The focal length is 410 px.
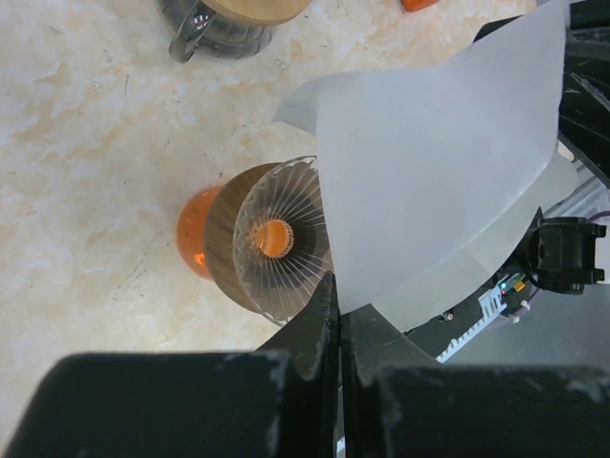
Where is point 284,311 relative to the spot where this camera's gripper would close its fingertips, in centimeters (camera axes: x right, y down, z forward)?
(-2.5, 2.9, 9.3)

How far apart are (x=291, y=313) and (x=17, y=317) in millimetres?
228

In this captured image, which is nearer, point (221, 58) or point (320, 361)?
point (320, 361)

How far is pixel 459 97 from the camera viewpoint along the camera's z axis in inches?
4.65

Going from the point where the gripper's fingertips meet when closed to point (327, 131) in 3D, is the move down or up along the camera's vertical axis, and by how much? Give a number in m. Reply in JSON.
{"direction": "up", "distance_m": 0.051}

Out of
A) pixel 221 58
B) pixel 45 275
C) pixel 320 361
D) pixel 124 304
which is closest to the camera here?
pixel 320 361

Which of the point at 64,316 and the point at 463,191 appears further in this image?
the point at 64,316

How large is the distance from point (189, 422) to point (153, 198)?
363 mm

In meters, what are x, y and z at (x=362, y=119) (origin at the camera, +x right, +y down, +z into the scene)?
(0.018, -0.034, 0.129)

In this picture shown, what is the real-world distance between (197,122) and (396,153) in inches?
11.89

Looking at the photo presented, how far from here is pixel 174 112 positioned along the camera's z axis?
376 mm

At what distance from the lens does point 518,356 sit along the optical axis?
1.910 feet

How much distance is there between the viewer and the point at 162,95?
1.218ft

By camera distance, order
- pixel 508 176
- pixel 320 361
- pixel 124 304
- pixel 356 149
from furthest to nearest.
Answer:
pixel 124 304, pixel 356 149, pixel 508 176, pixel 320 361

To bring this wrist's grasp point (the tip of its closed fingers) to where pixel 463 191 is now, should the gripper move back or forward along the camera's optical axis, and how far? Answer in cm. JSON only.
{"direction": "back", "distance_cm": 4.1}

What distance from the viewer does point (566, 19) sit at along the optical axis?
0.361ft

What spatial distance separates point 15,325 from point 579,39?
39.1cm

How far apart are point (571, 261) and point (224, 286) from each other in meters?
0.38

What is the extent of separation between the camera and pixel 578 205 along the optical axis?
2.086 ft

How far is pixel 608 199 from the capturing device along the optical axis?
68.1cm

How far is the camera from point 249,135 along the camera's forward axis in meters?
0.41

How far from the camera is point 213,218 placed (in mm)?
252

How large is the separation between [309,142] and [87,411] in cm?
41.5

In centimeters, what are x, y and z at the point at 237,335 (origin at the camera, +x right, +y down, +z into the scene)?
(-6.4, 10.3, 40.6)

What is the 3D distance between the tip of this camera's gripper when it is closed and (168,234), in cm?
26.4

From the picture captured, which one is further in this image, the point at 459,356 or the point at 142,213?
the point at 459,356

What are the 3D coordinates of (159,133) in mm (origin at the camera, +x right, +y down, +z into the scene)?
(-126, -84, 371)
